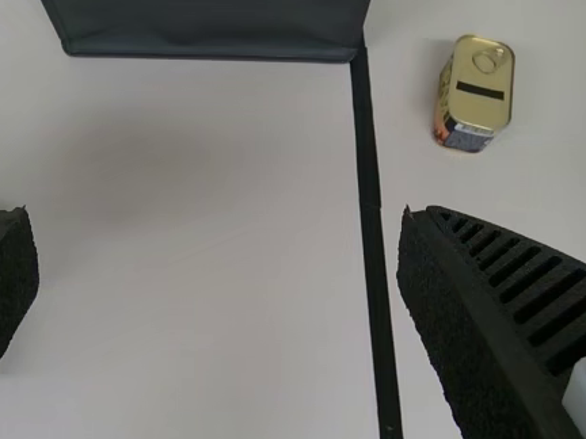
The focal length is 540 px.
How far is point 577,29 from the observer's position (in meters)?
0.579

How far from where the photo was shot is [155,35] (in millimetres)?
498

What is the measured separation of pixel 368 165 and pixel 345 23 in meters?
0.135

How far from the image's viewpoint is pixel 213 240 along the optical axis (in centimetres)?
45.6

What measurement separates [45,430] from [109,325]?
0.086 meters

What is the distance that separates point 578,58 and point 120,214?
1.603 ft

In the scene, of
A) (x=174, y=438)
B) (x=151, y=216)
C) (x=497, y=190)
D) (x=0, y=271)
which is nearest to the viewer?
(x=0, y=271)

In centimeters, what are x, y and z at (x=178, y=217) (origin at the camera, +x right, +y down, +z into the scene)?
(-10.0, -0.2, 46.0)

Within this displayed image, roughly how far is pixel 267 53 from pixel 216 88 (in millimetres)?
63

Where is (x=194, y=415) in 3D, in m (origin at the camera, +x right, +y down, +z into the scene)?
(-0.075, 0.147, 0.404)

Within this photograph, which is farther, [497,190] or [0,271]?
[497,190]

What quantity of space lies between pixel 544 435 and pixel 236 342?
37.7 centimetres

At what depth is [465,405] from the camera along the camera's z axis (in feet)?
0.279

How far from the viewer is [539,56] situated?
0.561 metres

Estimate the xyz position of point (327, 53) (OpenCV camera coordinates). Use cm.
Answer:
(3.4, -16.5, 52.4)

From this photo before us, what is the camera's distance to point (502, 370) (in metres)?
0.073

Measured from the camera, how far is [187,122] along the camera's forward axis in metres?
0.496

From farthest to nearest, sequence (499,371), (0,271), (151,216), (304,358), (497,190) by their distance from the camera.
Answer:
1. (497,190)
2. (151,216)
3. (304,358)
4. (0,271)
5. (499,371)

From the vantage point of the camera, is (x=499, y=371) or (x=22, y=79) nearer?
(x=499, y=371)

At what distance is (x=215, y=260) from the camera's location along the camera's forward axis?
449mm

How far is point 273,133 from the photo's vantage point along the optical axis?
499 mm

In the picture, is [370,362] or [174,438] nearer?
[174,438]

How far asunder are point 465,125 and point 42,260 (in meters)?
0.378
